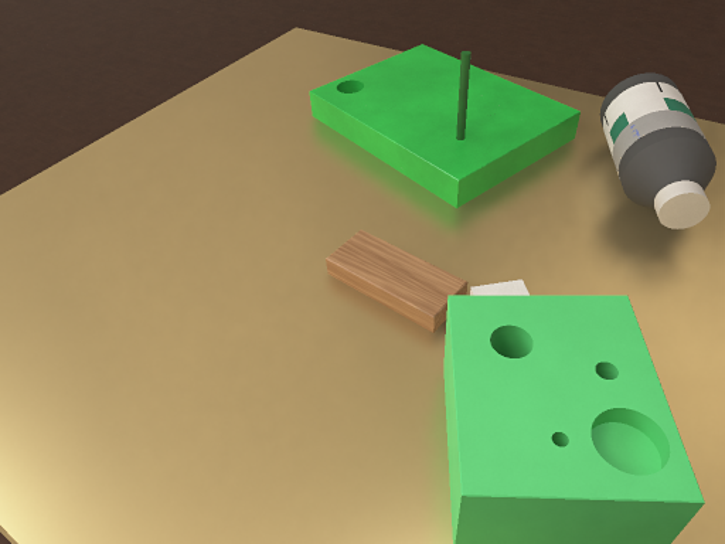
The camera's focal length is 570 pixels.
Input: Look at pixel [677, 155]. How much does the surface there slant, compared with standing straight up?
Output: 57°
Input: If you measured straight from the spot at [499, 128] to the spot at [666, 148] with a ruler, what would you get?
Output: 12.9 centimeters
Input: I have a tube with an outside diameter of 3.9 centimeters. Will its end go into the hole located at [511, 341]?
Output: no
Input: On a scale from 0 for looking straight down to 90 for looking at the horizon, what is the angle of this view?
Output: 46°
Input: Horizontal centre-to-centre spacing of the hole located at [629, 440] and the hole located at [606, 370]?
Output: 3.3 centimeters
